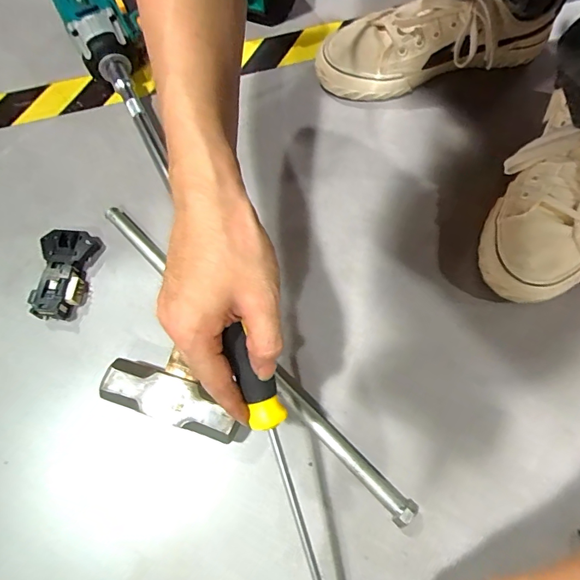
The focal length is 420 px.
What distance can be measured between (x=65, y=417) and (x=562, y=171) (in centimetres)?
49.1

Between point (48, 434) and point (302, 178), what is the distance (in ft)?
1.098

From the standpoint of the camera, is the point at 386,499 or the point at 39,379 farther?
the point at 39,379

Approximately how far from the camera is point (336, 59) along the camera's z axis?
0.445 meters

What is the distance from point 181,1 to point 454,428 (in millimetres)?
370

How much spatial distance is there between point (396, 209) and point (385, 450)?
0.237m

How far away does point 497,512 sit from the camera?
333 millimetres

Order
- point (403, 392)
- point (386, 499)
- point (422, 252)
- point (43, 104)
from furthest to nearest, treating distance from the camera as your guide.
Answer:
point (43, 104) > point (422, 252) > point (403, 392) > point (386, 499)

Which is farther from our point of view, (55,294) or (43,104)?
(43,104)

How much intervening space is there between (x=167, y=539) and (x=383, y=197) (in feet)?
1.247

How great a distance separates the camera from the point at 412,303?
0.395 m

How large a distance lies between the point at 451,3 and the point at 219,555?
0.540 meters

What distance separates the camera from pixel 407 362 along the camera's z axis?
375mm

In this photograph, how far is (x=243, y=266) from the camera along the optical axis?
0.228m

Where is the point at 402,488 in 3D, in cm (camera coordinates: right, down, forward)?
(9.1, 16.1, 33.8)

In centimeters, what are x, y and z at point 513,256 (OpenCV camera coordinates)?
(19.5, -2.9, 36.4)

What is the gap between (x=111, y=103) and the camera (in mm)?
461

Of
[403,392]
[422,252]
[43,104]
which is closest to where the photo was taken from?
[403,392]

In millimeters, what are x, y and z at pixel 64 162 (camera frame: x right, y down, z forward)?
(-241, -136, 446)

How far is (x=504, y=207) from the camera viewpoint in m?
0.391

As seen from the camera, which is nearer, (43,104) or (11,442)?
(11,442)

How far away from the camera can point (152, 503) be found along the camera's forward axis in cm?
35.9

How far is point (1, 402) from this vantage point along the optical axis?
1.189ft
